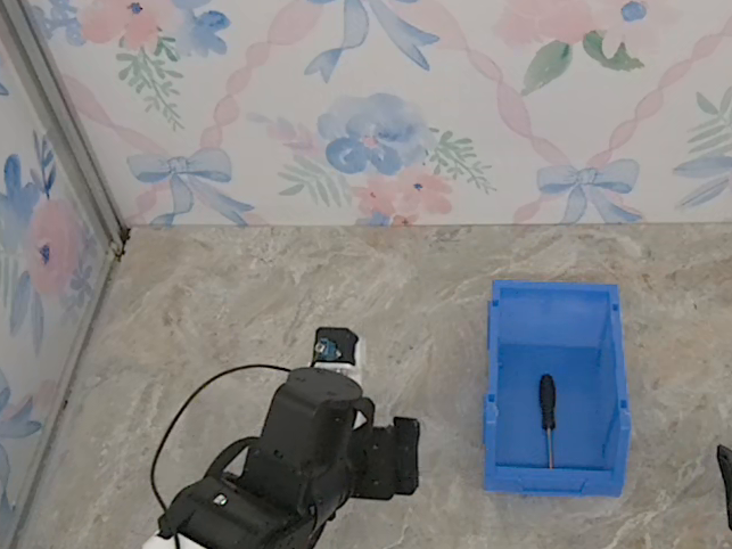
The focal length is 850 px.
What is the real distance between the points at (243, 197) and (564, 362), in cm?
52.2
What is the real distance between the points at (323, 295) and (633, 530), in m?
0.510
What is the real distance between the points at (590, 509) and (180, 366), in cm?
54.2
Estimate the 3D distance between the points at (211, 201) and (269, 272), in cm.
14.7
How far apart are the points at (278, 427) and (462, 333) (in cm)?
53.3
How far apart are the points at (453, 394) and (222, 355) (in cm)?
30.3
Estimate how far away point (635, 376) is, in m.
1.075
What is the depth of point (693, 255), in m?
1.204
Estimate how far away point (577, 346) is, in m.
1.065
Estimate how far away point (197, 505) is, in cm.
57.0
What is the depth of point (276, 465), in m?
0.603
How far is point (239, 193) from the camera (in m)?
1.212
